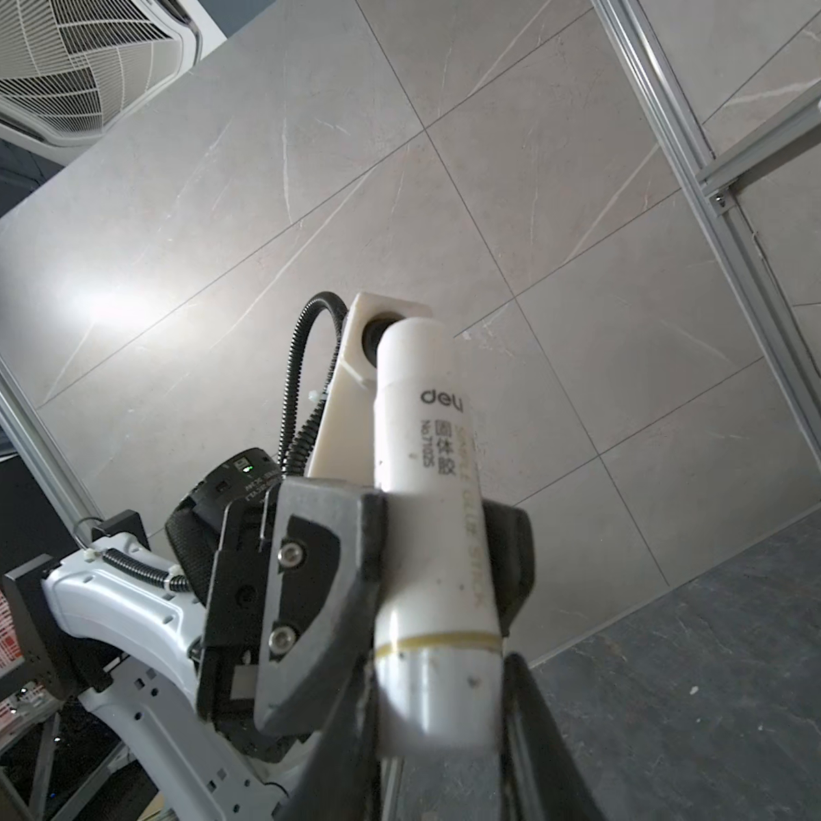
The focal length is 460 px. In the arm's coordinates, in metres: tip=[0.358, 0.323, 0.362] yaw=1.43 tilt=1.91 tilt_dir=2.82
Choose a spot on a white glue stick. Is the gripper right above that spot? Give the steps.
White glue stick: pixel (438, 625)
Going straight down, the gripper lands at: (438, 674)
Gap right in the picture: about 0.008 m
Gap up in the picture: about -0.012 m, ignoring height (the point only appears above the landing spot because of the viewpoint)
Picture right, in the arm's axes = (cos(yaw), sin(yaw)) = (cos(1.43), sin(1.43)) = (0.140, 0.990)
Picture up, in the arm's axes = (-sin(yaw), cos(yaw)) = (-0.990, 0.140)
Move = gap right * picture right + gap up * picture up = 0.008 * (0.140, 0.990) + (-0.012) * (-0.990, 0.140) = (0.013, 0.006) m
Target = tip + move = (0.358, 0.323) + (0.013, 0.006) = (0.371, 0.329) m
Length of the move = sqrt(0.013^2 + 0.006^2) = 0.014 m
Lined up (within 0.02 m)? 0.014 < 0.02, so yes
